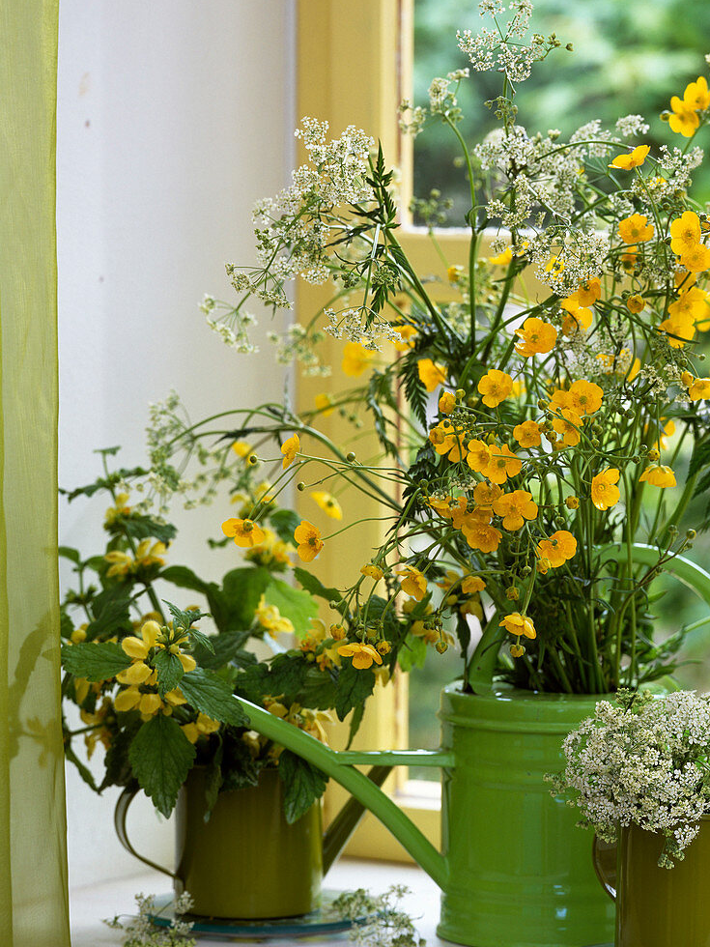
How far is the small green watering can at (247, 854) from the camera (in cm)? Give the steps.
Edge pixels: (115, 829), (352, 829)
True span: about 18.4 cm
Apparent span = 352 - 115 = 237 px
Focal length: about 3490 px
Depth = focal length * true span / apparent span = 3490 * 18.4 / 237 = 271.0 cm
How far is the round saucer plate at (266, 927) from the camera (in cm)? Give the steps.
Edge pixels: (150, 921), (352, 919)
True span: about 15.6 cm
Apparent span = sqrt((352 - 150)^2 + (921 - 919)^2) = 202 px
Depth = focal length * true span / apparent span = 3490 * 15.6 / 202 = 269.5 cm
